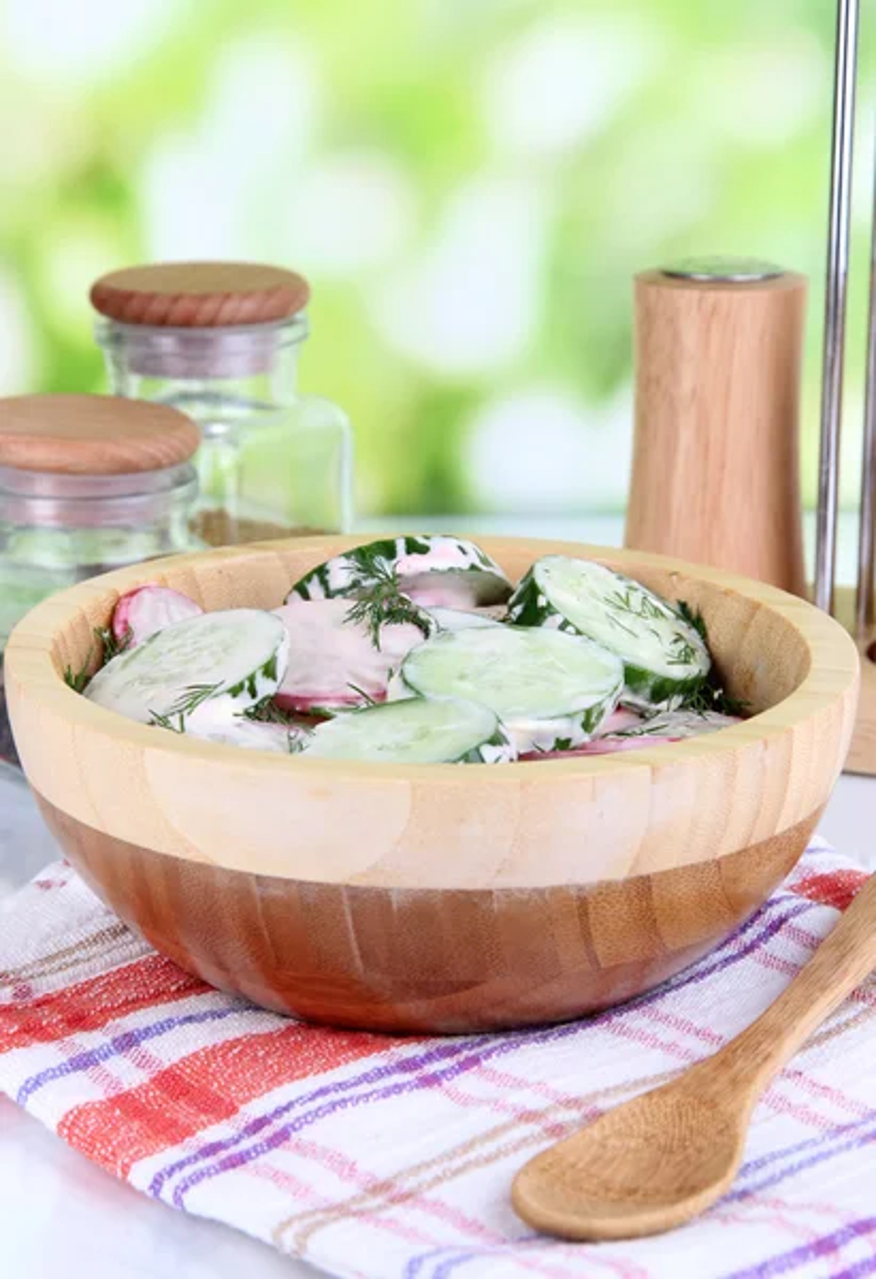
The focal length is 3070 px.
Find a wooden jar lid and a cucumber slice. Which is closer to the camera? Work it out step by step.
Wooden jar lid: pixel (201, 295), depth ≈ 86.3 cm
Cucumber slice: pixel (521, 681), depth ≈ 61.2 cm
Comparison: 61.2 < 86.3
Closer to the camera: cucumber slice
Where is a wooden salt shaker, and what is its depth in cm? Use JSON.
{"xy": [721, 416], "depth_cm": 86.4}
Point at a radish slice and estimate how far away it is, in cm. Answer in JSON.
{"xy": [337, 657], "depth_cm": 63.8}
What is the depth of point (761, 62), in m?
0.98
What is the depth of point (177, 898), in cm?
58.8
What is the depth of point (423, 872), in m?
0.57
